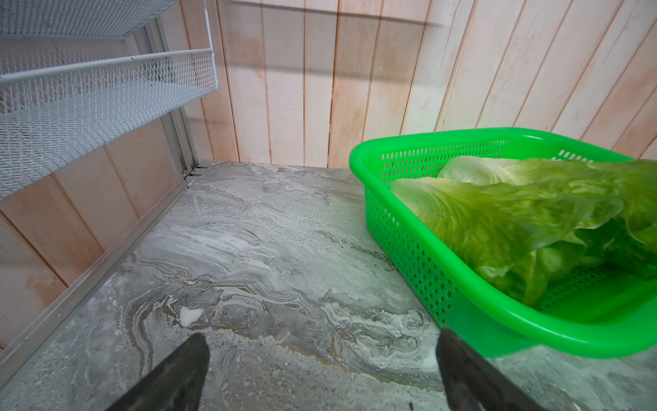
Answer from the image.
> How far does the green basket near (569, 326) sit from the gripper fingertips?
12.9 cm
